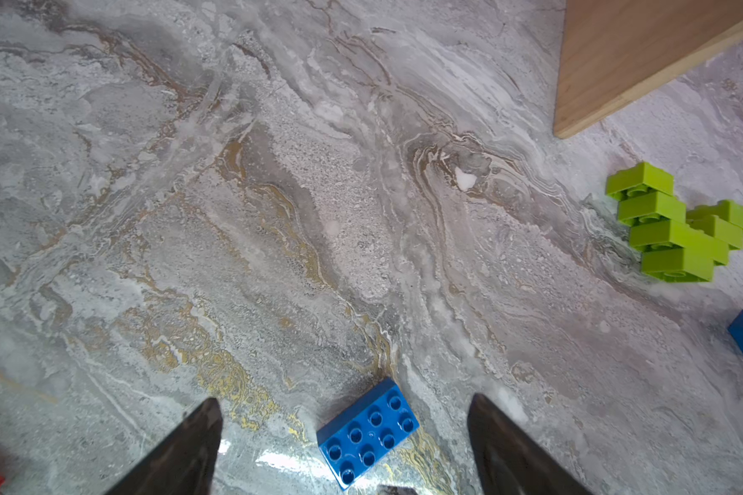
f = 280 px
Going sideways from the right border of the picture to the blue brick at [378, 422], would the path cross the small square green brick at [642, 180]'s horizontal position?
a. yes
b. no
a
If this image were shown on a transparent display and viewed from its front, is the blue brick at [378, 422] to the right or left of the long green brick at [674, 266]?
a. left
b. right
a
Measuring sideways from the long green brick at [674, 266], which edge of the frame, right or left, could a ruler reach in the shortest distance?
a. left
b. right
b
